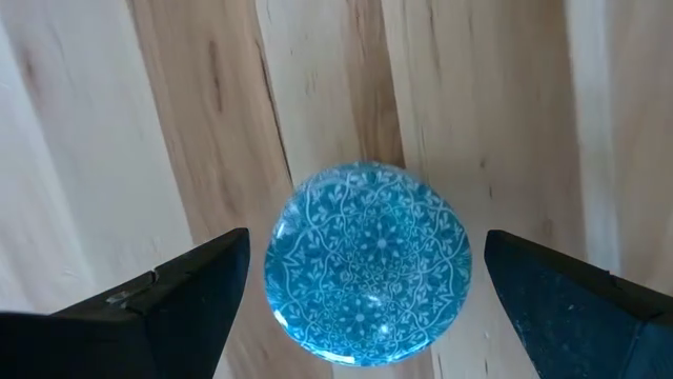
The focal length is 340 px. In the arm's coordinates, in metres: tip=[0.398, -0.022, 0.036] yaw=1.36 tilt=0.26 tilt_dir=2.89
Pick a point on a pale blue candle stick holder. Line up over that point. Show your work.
Pale blue candle stick holder: at (367, 264)
Spot straight below the gripper: (370, 252)
Error right in the image ~ -0.002 m
Error up in the image ~ 0.000 m
Image right, in the arm's axes = (cos(yaw), sin(yaw)) = (cos(1.36), sin(1.36)) = (0.209, 0.978)
Image up, in the arm's axes = (-sin(yaw), cos(yaw)) = (-0.978, 0.209)
Move = error right * image right + error up * image up = -0.002 * (0.209, 0.978) + 0.000 * (-0.978, 0.209) = (0.000, -0.002) m
New position = tip + move = (0.398, -0.022) + (0.000, -0.002) = (0.398, -0.024) m
Length of the move = sqrt(0.000**2 + (-0.002)**2) = 0.002 m
Lined up already (within 0.02 m)? 0.002 < 0.02, so yes
